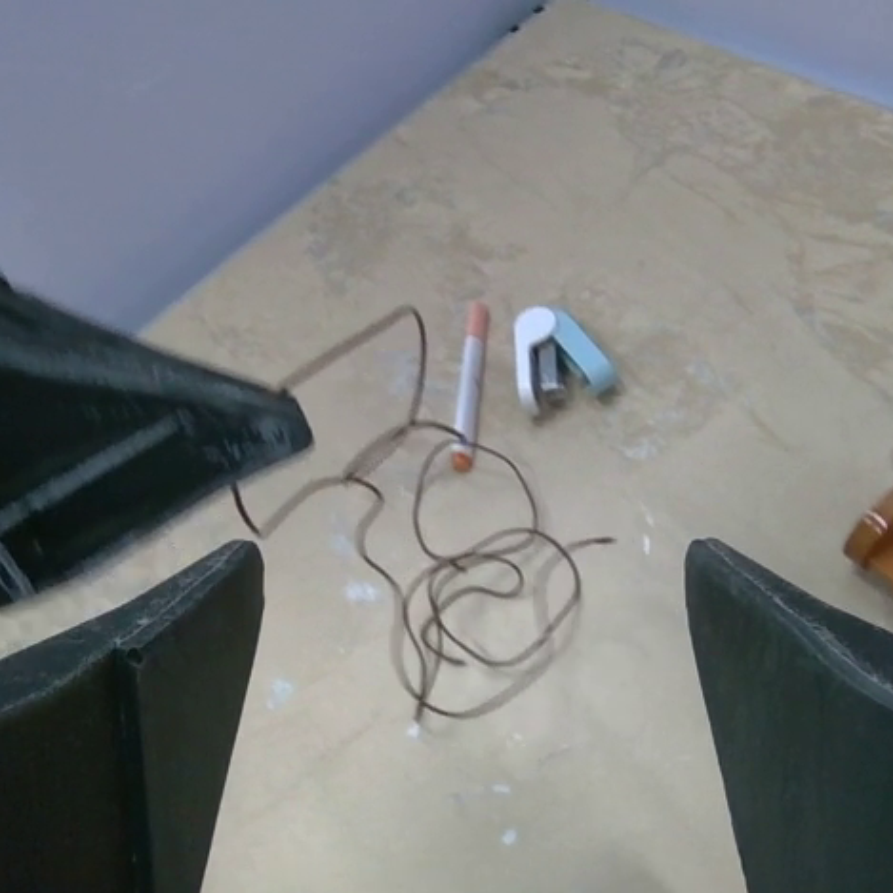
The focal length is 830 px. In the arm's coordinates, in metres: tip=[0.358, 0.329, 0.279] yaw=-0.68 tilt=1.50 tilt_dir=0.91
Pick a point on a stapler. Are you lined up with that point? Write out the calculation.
Stapler: pixel (556, 351)
Where the gripper would land if lowered vertically: (662, 834)
Gap right in the picture ≈ -0.024 m
Gap up in the picture ≈ 0.262 m
Picture right, in the arm's axes = (cos(yaw), sin(yaw)) = (cos(-0.68), sin(-0.68)) = (0.778, -0.629)
Picture up, in the arm's axes = (-sin(yaw), cos(yaw)) = (0.629, 0.778)
Move = gap right * picture right + gap up * picture up = -0.024 * (0.778, -0.629) + 0.262 * (0.629, 0.778) = (0.146, 0.219) m
Target = tip + move = (0.358, 0.329) + (0.146, 0.219) = (0.504, 0.548) m
Length of the move = sqrt(0.146^2 + 0.219^2) = 0.263 m
Lined up (within 0.02 m)? 0.263 >= 0.02, so no
